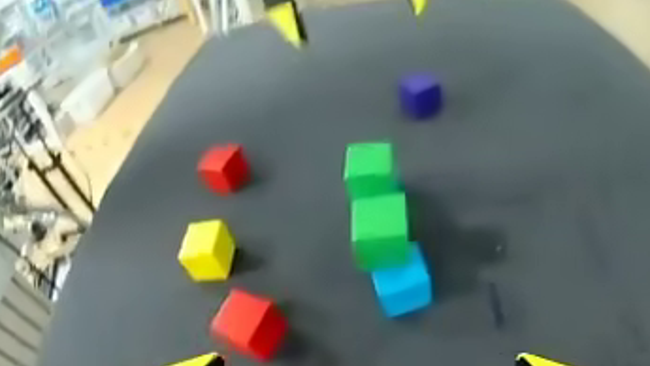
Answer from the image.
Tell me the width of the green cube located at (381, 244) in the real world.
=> 3.0 centimetres
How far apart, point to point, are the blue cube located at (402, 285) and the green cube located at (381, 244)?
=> 2.8 centimetres
